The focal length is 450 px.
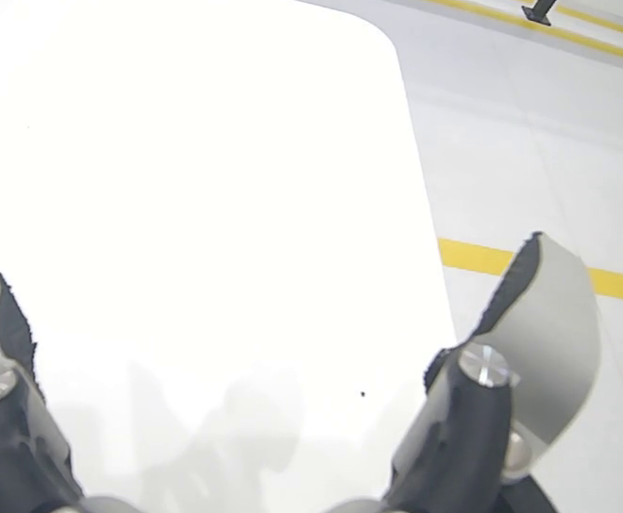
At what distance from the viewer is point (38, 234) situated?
0.724 feet

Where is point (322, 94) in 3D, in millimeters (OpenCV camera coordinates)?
(9, -126, 355)

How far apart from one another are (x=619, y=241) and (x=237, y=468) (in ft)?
5.943

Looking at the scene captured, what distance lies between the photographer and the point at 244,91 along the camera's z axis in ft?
1.086

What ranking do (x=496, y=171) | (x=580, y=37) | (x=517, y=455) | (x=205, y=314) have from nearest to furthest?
1. (x=517, y=455)
2. (x=205, y=314)
3. (x=496, y=171)
4. (x=580, y=37)

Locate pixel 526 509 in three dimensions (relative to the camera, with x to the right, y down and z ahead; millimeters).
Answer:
(37, 44, 85)

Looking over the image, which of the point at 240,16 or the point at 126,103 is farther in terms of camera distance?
the point at 240,16

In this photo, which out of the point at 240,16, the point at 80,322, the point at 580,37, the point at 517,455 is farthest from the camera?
the point at 580,37

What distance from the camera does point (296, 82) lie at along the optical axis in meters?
0.355

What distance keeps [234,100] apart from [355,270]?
154 millimetres

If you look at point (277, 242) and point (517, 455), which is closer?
point (517, 455)

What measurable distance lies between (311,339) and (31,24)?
1.017 ft

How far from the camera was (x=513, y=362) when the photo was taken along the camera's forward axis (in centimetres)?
8.9

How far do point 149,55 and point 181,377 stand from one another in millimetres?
247

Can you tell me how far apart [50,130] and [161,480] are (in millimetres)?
213

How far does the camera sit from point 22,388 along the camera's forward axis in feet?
0.247

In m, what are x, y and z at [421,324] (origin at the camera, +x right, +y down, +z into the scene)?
(0.060, 0.038, 0.266)

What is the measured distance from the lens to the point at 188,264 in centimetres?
24.0

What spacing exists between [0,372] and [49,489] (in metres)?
0.027

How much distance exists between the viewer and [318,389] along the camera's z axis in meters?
0.226

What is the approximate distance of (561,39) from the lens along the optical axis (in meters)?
2.438

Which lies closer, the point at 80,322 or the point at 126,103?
the point at 80,322

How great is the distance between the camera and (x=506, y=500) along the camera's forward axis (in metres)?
0.085
